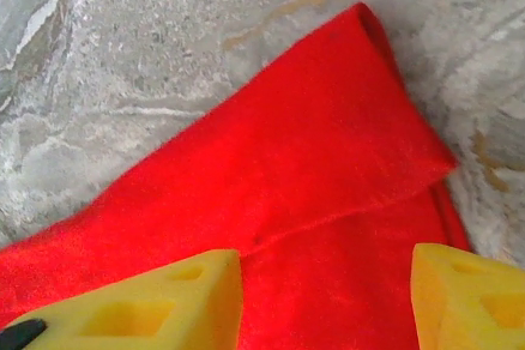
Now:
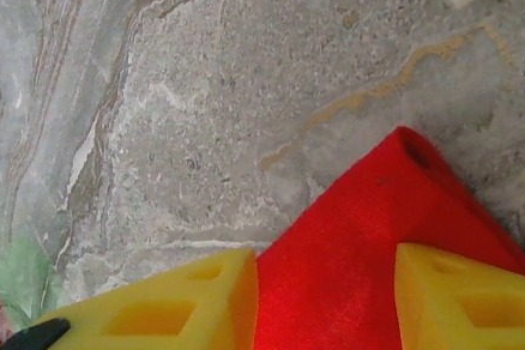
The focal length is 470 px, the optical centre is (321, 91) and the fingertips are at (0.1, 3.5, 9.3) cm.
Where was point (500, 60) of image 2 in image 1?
out of view
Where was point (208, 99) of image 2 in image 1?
out of view
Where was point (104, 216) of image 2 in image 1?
[54, 79]
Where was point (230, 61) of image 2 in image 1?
out of view
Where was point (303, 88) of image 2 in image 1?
out of view
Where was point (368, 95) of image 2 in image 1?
out of view
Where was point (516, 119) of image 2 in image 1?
[440, 31]
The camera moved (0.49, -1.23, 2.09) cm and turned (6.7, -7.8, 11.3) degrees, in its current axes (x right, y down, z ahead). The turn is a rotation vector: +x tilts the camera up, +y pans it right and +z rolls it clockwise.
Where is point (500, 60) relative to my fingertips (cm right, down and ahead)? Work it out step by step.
In image 1: out of view, so can't triangulate
Depth by eye ≈ 7.7 cm
Right of the camera = (x − centre x) × depth / focal length = (500 − 321) × 7.7 / 470 = 2.9 cm
Down from the camera = (y − centre y) × depth / focal length = (60 − 91) × 7.7 / 470 = -0.5 cm
From the fingertips = (right, down, depth) − fingertips = (2.9, -0.5, 7.7) − (0.1, 3.5, 9.3) = (2.8, -4.0, -1.6) cm
Between the fingers? no
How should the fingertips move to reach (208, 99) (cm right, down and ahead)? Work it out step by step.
In image 1: out of view, so can't triangulate
Depth by eye ≈ 12.8 cm
Right of the camera = (x − centre x) × depth / focal length = (208 − 321) × 12.8 / 470 = -3.1 cm
Down from the camera = (y − centre y) × depth / focal length = (99 − 91) × 12.8 / 470 = 0.2 cm
From the fingertips = (right, down, depth) − fingertips = (-3.1, 0.2, 12.8) − (0.1, 3.5, 9.3) = (-3.2, -3.3, 3.5) cm
Between the fingers? no
